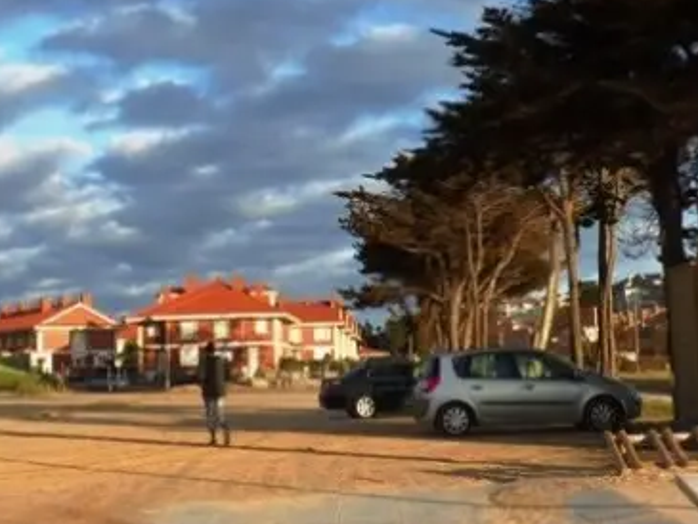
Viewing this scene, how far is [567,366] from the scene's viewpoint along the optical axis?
25634 millimetres

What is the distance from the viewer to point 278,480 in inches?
690

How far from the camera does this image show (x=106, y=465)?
20730 millimetres

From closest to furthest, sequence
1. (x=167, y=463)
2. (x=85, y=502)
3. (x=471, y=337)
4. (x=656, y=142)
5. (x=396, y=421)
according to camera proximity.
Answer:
(x=85, y=502) < (x=167, y=463) < (x=656, y=142) < (x=396, y=421) < (x=471, y=337)

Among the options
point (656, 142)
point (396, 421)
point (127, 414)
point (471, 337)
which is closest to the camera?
point (656, 142)

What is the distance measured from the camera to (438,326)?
2651 inches

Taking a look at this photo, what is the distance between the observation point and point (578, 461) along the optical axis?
18757mm

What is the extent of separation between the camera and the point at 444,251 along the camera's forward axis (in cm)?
5498

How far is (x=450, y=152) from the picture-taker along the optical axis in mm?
29001

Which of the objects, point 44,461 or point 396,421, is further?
point 396,421

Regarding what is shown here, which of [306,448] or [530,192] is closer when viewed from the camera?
[306,448]

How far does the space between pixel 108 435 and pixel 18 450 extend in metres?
4.31

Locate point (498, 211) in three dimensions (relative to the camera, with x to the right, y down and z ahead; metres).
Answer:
(5.13, -1.74, 51.05)

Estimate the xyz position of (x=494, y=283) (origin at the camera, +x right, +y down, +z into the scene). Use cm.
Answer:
(565, 86, 5775)

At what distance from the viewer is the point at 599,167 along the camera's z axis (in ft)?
98.7

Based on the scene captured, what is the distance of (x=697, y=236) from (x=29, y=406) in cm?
2394

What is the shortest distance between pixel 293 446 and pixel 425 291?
4151 cm

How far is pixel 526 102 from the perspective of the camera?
82.0 feet

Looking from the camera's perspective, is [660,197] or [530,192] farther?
[530,192]

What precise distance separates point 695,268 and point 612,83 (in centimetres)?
433

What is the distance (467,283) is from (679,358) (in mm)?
27751

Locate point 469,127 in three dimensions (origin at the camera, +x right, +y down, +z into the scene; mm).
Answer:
(2247, -2514, 27704)

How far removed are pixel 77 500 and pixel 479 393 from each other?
1080 cm
